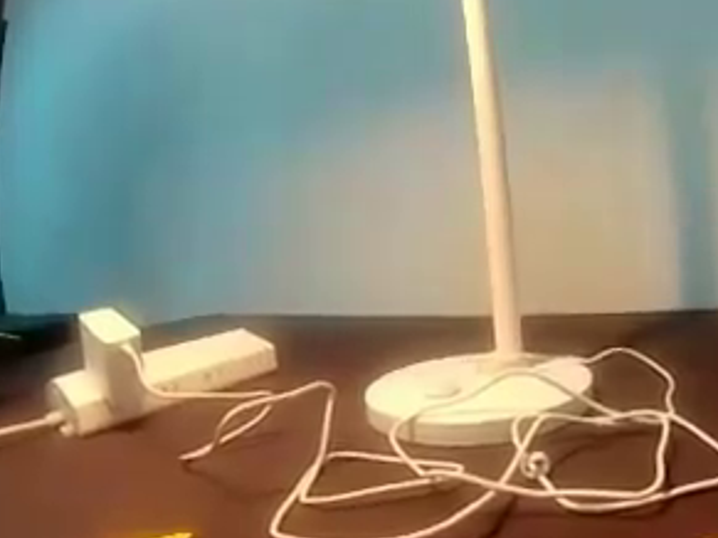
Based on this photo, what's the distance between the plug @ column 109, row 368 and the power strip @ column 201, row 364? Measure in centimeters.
Approximately 9.9 cm.
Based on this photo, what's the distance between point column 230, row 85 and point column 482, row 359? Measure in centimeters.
Approximately 81.4 cm.
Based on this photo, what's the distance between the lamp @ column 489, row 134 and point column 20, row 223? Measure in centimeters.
Approximately 217.9 cm.
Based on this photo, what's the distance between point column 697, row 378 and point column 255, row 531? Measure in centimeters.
Approximately 29.8 cm.
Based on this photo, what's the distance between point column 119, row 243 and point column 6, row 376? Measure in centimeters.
Approximately 75.9 cm.
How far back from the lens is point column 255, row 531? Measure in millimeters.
Depth: 201 mm.
